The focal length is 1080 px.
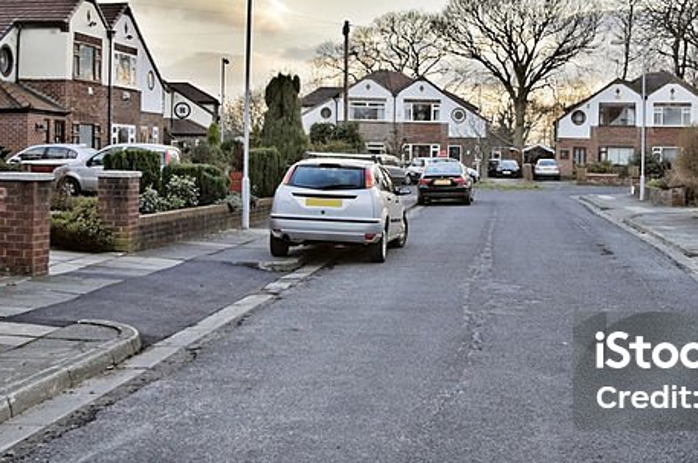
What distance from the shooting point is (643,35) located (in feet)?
247

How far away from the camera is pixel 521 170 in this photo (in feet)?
251

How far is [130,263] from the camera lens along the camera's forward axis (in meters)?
15.3

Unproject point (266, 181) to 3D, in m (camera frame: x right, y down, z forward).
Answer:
(-2.11, -1.31, 28.08)

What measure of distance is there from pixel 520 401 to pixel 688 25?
7250 centimetres

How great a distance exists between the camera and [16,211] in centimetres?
1314

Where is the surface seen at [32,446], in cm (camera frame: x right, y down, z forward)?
(-181, 124, 642)

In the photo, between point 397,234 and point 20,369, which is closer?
point 20,369

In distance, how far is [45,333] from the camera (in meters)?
9.59

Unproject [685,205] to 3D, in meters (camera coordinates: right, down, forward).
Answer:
(11.20, -0.86, 35.42)

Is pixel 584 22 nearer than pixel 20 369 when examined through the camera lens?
No

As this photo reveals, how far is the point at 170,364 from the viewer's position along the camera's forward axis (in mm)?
8988

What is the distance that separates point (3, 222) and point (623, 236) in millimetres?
14703

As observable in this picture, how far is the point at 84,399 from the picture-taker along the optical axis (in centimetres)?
766

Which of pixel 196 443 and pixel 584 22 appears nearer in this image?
pixel 196 443

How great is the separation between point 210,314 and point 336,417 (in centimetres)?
495

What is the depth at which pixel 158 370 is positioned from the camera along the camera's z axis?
873 centimetres

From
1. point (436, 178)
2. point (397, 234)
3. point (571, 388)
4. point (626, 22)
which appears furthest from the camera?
point (626, 22)

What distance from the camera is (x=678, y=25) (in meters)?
74.7

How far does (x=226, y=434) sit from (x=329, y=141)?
4312cm

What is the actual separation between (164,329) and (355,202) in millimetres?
6484

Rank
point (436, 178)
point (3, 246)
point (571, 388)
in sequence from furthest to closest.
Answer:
point (436, 178) → point (3, 246) → point (571, 388)

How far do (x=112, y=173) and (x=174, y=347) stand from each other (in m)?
7.23
